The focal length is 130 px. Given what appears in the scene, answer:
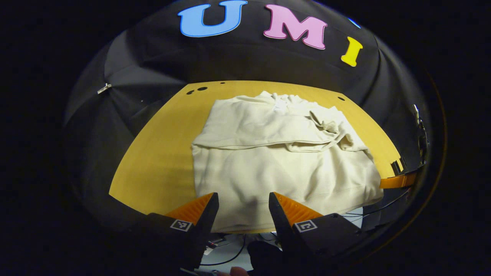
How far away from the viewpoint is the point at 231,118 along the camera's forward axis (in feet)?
1.078

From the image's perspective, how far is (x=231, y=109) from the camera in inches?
14.31

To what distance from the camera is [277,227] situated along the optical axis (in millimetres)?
80

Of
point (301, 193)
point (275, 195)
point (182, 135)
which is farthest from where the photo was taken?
point (182, 135)

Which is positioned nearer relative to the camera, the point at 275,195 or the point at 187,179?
the point at 275,195

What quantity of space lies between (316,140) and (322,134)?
0.038 meters

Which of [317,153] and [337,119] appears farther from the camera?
[337,119]

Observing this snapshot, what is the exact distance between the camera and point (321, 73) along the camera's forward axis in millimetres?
533

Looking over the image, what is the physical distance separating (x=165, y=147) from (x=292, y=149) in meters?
0.303

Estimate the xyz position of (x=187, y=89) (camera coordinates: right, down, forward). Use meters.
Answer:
(-0.325, -0.331, 0.577)

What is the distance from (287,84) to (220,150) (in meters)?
0.619

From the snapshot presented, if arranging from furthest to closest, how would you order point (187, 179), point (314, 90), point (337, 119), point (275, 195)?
point (314, 90), point (337, 119), point (187, 179), point (275, 195)

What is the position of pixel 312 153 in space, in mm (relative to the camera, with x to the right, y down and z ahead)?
(151, 32, 249)

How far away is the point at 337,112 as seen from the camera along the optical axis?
354mm

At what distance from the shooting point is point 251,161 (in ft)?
0.735

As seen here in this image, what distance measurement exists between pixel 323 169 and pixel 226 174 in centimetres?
18.9

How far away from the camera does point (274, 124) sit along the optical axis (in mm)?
282

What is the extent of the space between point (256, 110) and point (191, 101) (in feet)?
0.940

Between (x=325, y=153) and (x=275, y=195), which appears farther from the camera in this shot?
(x=325, y=153)

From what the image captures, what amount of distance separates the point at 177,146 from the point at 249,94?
37.2 cm

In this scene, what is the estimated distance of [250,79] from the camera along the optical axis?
2.047ft

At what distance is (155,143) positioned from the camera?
0.895 feet

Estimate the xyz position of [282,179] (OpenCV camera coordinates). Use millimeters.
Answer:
(63, 75, 191)
